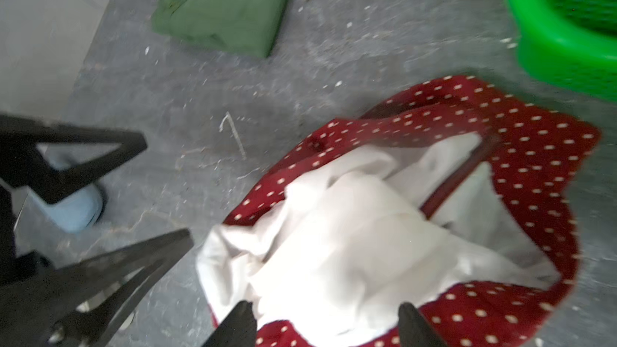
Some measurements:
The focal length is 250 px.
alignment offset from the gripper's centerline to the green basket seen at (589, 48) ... Right: 14.7 cm; up: 8.3 cm
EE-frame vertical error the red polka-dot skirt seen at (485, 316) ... Down: 3.8 cm
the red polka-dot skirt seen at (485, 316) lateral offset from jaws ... Right: 8.4 cm
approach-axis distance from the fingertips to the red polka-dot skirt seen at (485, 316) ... 2.6 cm
